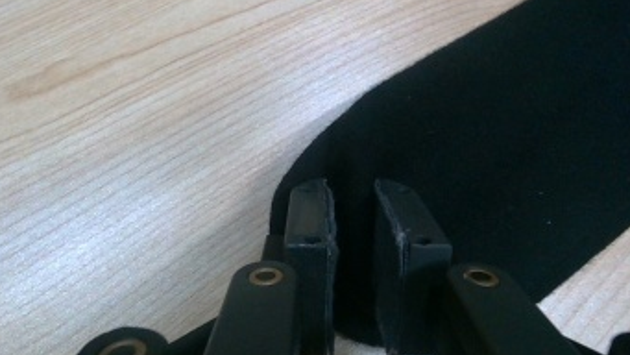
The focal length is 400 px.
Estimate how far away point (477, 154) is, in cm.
10.6
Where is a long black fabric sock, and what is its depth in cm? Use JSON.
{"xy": [536, 128], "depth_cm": 11.6}
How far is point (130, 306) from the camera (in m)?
0.10
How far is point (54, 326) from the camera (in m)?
0.10
